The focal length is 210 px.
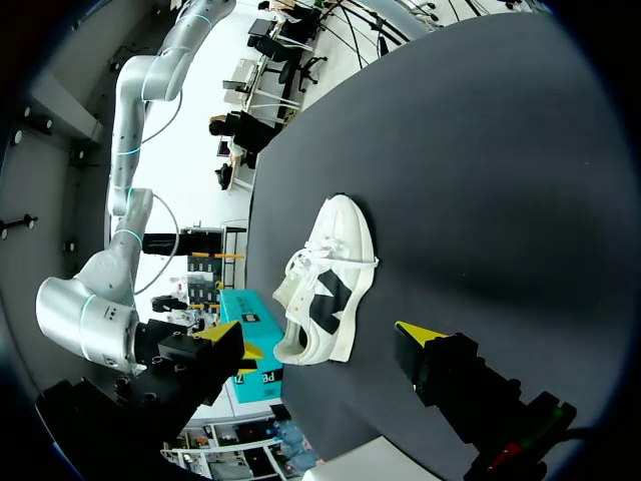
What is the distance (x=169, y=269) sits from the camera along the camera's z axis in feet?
8.931

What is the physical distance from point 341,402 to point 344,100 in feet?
2.100

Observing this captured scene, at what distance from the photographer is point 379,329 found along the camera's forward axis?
285 millimetres

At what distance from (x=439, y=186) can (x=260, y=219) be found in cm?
75.7

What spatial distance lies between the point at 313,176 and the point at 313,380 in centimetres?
48.6

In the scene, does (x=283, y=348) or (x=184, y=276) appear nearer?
(x=283, y=348)

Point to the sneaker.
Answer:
(326, 286)

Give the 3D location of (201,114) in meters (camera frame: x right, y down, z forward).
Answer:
(-1.866, -2.102, 2.528)

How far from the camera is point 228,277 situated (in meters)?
3.275

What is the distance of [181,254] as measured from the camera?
211.6 centimetres

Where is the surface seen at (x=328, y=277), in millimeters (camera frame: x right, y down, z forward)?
(13, 43, 293)

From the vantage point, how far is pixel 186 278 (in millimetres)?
2721

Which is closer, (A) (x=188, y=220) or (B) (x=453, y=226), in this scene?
(B) (x=453, y=226)

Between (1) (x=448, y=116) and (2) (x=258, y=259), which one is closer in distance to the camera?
(1) (x=448, y=116)

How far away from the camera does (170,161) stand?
8.064 ft

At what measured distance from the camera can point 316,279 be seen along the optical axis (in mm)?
293

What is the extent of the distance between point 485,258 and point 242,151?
2617mm

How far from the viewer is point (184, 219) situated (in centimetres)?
271.5
